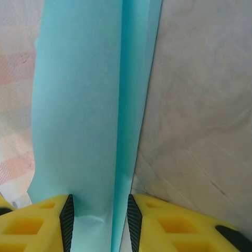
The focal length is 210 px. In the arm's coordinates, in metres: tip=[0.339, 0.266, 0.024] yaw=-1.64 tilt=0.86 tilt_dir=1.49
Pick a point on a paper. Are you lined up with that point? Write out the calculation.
Paper: at (79, 105)
Going straight down, the gripper lands at: (102, 203)
Error right in the image ≈ -0.010 m
Error up in the image ≈ 0.045 m
Image right, in the arm's axes = (cos(yaw), sin(yaw)) = (cos(-1.64), sin(-1.64)) = (-0.069, -0.998)
Image up, in the arm's axes = (-sin(yaw), cos(yaw)) = (0.998, -0.069)
Move = error right × image right + error up × image up = -0.010 × (-0.069, -0.998) + 0.045 × (0.998, -0.069) = (0.046, 0.007) m
New position = tip + move = (0.339, 0.266) + (0.046, 0.007) = (0.385, 0.273) m
Distance to move = √(0.046² + 0.007²) = 0.047 m
Lined up (within 0.02 m)? 0.047 ≥ 0.02, so no
